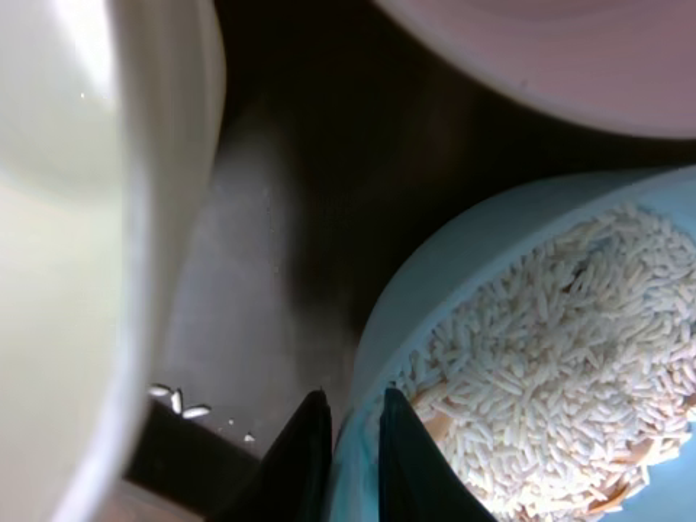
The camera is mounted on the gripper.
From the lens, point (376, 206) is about 10.9 cm away.
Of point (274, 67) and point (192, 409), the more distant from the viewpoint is point (192, 409).
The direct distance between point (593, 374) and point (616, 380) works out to 0.7 cm.
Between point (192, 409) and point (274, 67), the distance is 8.6 cm.
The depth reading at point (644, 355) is 12.6 cm.
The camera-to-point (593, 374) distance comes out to 12.7 cm.
